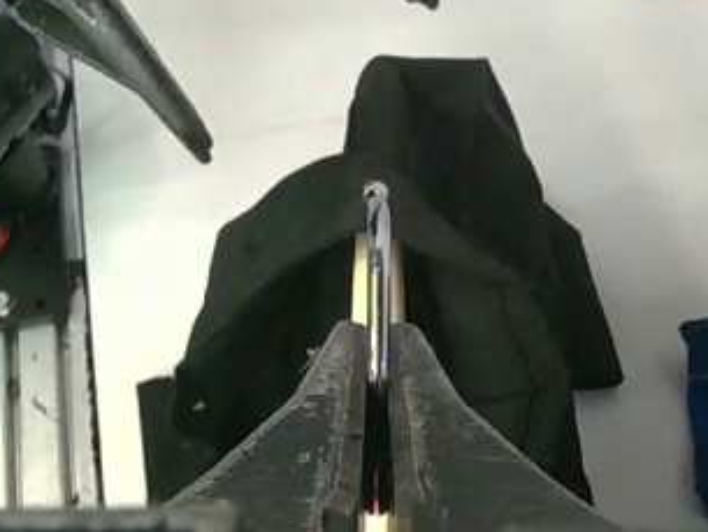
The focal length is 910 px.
Depth-wise, which is further back, the spot at pixel (228, 389) or the spot at pixel (544, 103)? Reply in plain English.
The spot at pixel (544, 103) is further away.
the depth at the spot at pixel (135, 254)? Reply in plain English.
Close to 58.7 cm.
What depth would a depth sensor at the camera report for the spot at pixel (96, 375)? Reply in plain English.
Looks like 54.5 cm.
Which is closest to the camera between the spot at pixel (509, 491) and the spot at pixel (678, 291)? Reply in plain English.
The spot at pixel (509, 491) is in front.
From the viewpoint of this shot, is the spot at pixel (572, 128) under 40 cm away? True or false?
false
